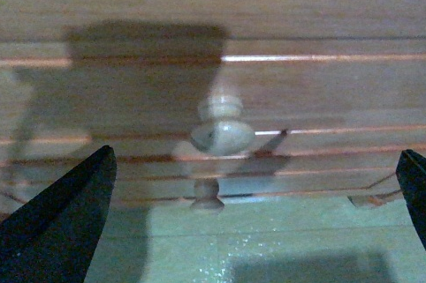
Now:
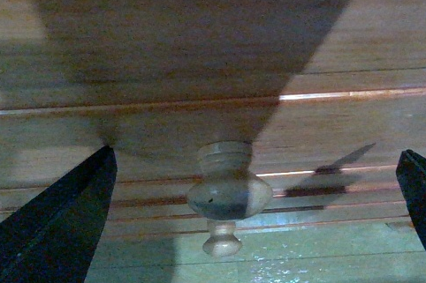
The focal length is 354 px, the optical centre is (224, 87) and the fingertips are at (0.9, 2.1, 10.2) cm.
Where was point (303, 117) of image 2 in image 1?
[278, 75]
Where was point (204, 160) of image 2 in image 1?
[201, 110]
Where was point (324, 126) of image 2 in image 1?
[295, 84]
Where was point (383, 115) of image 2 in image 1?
[337, 76]
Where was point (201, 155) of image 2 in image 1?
[199, 107]
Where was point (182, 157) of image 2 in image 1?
[181, 109]
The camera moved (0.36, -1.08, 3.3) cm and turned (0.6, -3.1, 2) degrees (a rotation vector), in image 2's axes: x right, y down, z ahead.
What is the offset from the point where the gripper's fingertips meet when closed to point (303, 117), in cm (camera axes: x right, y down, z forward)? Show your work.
Same point in image 1: (278, 75)
Lens distortion: small
With the camera's turn undone = (278, 75) rotated by (-0.6, 3.1, -2) degrees = (297, 76)
Disparity in y = 76 - 117 = -41 px
Pixels from centre = 76 - 87 = -11 px
Depth = (focal length * move down - pixels from centre * move ahead) / disparity = (354 * (-1.08) - (-11) * 3.3) / (-41) = (-382.32 - (-36.3)) / (-41) = -346.02 / (-41) = 8.4 cm
Right of the camera = (x - centre x) * depth / focal length = (303 - 224) * 8.4 / 354 = 1.9 cm
Down from the camera = (y - centre y) * depth / focal length = (117 - 87) * 8.4 / 354 = 0.7 cm
From the fingertips = (right, down, depth) - fingertips = (1.9, 0.7, 8.4) - (0.9, 2.1, 10.2) = (1.0, -1.4, -1.8) cm
Between the fingers? no
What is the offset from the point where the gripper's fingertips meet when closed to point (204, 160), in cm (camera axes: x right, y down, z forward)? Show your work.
Same point in image 1: (201, 110)
Lens distortion: small
With the camera's turn undone = (201, 110) rotated by (-0.6, 3.1, -2) degrees = (221, 114)
Disparity in y = 114 - 160 = -46 px
Pixels from centre = 114 - 87 = 27 px
Depth = (focal length * move down - pixels from centre * move ahead) / disparity = (354 * (-1.08) - 27 * 3.3) / (-46) = (-382.32 - 89.1) / (-46) = -471.42 / (-46) = 10.2 cm
Right of the camera = (x - centre x) * depth / focal length = (204 - 224) * 10.2 / 354 = -0.6 cm
Down from the camera = (y - centre y) * depth / focal length = (160 - 87) * 10.2 / 354 = 2.1 cm
From the fingertips = (right, down, depth) - fingertips = (-0.6, 2.1, 10.2) - (0.9, 2.1, 10.2) = (-1.5, 0.0, 0.0) cm
Between the fingers? yes
